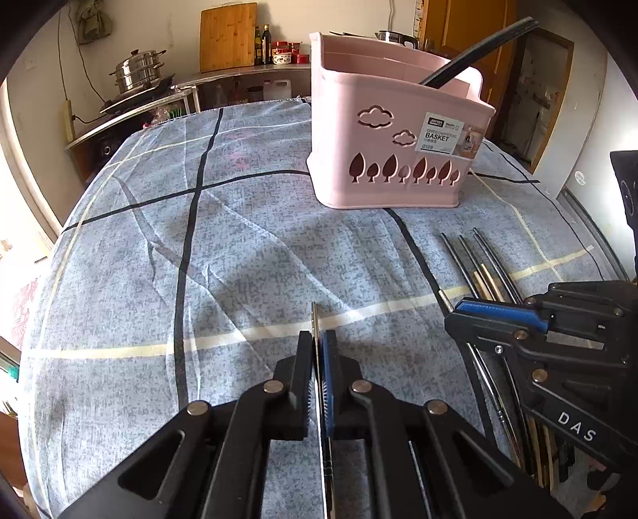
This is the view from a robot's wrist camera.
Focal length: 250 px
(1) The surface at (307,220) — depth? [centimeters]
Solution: Approx. 17.6 cm
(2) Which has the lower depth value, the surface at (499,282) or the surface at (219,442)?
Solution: The surface at (219,442)
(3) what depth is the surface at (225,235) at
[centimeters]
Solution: Approx. 16.6 cm
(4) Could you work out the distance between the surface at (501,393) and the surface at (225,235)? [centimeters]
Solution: Approx. 21.4 cm
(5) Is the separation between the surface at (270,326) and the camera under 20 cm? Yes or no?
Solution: Yes
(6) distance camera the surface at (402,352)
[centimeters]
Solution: Approx. 12.2 cm
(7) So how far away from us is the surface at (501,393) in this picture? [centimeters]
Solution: Approx. 10.4 cm
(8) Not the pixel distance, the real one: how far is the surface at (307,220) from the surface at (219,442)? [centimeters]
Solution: Approx. 15.0 cm
